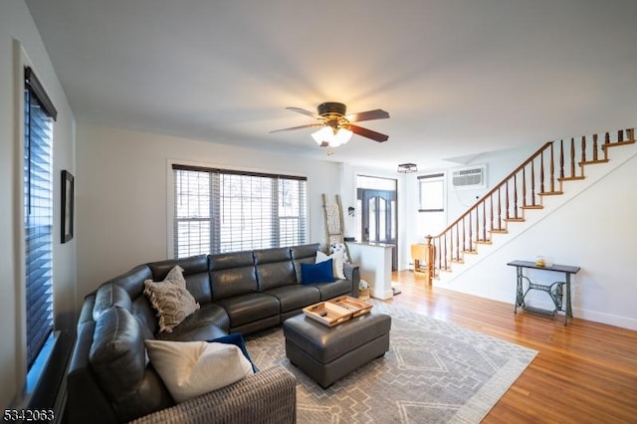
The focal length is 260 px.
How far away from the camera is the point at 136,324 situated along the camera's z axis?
5.03ft

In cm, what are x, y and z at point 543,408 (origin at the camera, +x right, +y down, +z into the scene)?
(177, 155, 206)

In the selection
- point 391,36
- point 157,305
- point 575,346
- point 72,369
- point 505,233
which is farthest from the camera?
point 505,233

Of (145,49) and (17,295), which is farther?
(145,49)

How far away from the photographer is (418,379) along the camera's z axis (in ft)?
7.85

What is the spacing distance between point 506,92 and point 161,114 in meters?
3.31

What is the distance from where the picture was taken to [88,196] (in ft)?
10.1

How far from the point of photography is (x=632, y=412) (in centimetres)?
202

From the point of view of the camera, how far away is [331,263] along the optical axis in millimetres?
4148

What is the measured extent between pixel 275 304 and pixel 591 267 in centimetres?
446

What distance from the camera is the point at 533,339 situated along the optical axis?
315 cm

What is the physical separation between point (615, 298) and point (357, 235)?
4.06m

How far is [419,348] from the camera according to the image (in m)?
2.92

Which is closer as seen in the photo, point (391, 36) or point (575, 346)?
point (391, 36)

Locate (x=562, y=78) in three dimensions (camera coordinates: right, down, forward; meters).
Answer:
(1.86, -1.02, 1.99)

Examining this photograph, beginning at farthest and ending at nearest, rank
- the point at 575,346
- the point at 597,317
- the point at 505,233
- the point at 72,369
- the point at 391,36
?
the point at 505,233 > the point at 597,317 > the point at 575,346 > the point at 391,36 > the point at 72,369

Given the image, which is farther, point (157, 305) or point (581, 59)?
point (157, 305)

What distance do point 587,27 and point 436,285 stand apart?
4.81 m

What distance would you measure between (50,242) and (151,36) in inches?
64.9

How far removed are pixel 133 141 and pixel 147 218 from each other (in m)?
1.00

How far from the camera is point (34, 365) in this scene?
155 centimetres

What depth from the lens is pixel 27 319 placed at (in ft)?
4.89

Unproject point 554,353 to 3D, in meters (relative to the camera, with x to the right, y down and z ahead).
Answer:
(2.57, 1.54, 2.84)
